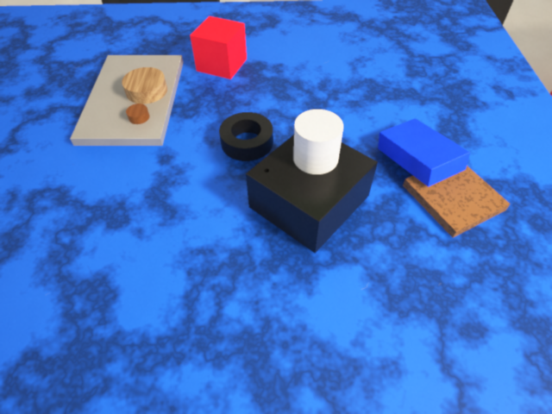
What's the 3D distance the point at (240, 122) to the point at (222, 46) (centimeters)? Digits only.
11.0
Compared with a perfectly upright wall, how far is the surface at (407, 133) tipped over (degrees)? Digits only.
80
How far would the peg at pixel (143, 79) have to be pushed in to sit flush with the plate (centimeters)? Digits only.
1.7
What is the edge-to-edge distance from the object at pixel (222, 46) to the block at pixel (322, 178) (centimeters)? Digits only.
16.5
